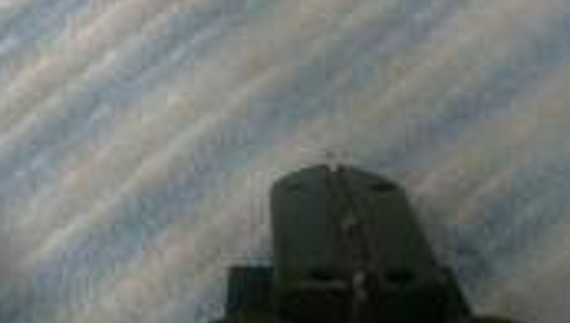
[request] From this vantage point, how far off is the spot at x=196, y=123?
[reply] 0.120 metres
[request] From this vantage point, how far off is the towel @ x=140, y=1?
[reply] 0.124 metres
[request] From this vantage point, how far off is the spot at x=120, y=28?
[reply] 0.123 metres
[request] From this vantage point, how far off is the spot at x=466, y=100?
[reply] 0.123 metres
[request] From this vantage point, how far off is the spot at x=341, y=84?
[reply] 0.123 metres
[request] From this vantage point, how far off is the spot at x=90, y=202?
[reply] 0.117 metres
